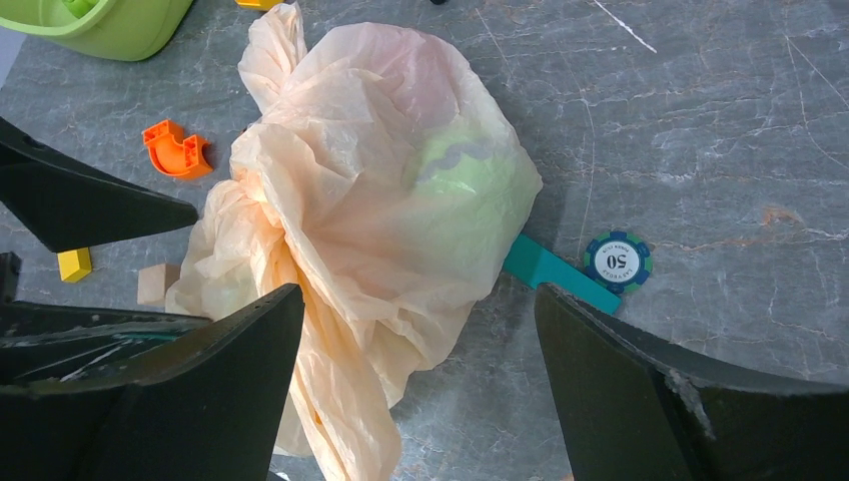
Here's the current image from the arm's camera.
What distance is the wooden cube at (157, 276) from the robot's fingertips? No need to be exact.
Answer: ~12 inches
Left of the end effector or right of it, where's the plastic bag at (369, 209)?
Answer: Left
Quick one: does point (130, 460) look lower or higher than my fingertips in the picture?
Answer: Lower
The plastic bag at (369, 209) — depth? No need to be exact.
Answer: ~8 inches
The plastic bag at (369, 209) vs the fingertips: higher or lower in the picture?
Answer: Higher
